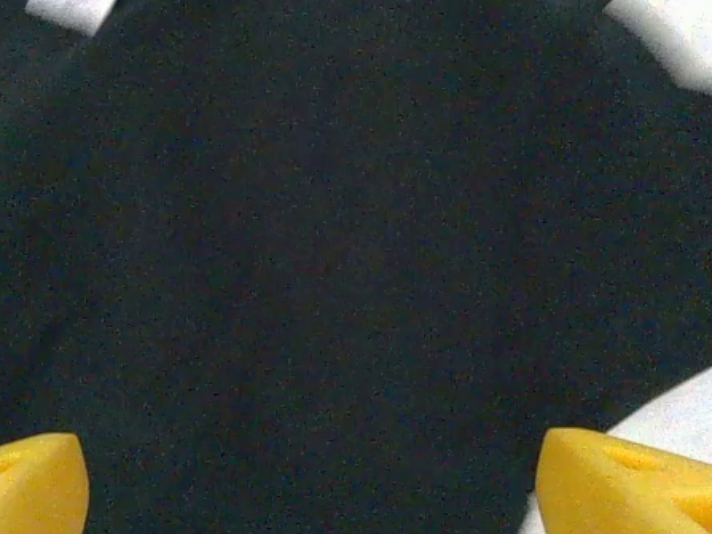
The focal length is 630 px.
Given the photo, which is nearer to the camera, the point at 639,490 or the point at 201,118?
the point at 639,490

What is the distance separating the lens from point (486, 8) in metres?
0.227

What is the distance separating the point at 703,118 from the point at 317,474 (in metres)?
0.187

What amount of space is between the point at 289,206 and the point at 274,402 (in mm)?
73

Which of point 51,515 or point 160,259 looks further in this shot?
point 160,259

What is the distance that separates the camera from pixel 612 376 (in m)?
0.230

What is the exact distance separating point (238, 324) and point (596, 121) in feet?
0.487

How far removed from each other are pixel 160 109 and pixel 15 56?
0.065 m

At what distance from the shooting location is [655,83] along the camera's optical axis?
230mm

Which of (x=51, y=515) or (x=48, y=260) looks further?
(x=48, y=260)

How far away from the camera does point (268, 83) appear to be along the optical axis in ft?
0.771

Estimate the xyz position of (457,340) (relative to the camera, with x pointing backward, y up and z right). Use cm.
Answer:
(-23.4, -2.6, 3.7)

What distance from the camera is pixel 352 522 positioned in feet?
0.749

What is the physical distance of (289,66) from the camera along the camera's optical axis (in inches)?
9.22

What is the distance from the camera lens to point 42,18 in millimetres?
238

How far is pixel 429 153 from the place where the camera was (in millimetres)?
230

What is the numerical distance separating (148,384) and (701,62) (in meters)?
0.233

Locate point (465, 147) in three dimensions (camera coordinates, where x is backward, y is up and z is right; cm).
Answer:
(-22.8, 4.3, 3.9)

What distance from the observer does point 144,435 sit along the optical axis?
0.756 feet

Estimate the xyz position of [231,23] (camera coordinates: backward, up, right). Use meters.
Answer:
(-0.236, 0.095, -0.049)

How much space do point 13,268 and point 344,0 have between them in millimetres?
162
